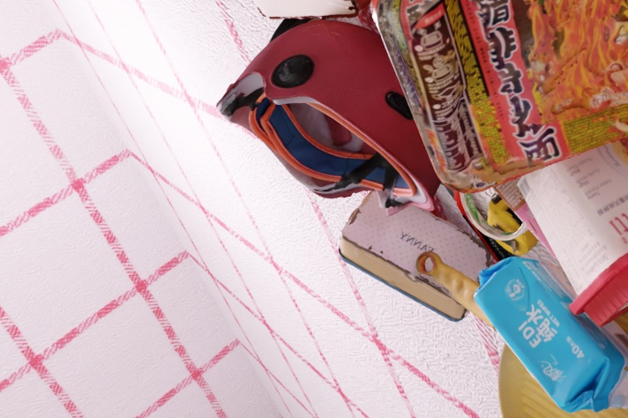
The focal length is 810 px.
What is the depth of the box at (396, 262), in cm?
93.4
